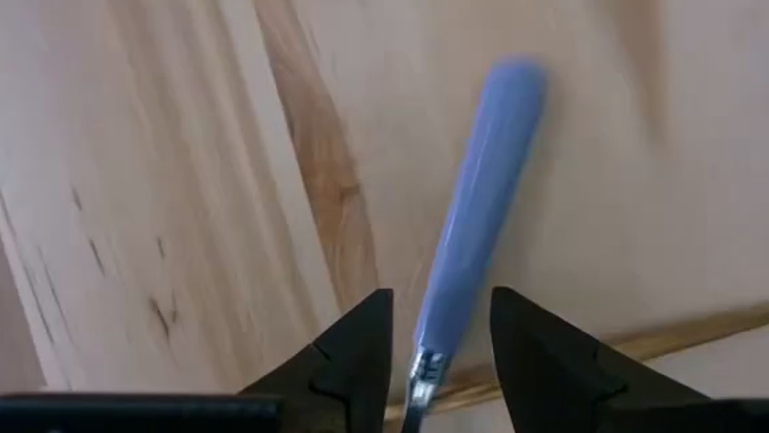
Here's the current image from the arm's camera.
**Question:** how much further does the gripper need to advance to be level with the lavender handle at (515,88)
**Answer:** That'd be 0.029 meters.

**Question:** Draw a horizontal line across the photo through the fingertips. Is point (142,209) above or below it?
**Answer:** Point (142,209) appears above the fingertips in the photo.

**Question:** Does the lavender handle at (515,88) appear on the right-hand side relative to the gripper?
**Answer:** yes

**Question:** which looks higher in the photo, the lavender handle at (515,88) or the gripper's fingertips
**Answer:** In the photo, the lavender handle at (515,88) appears higher than the gripper's fingertips.

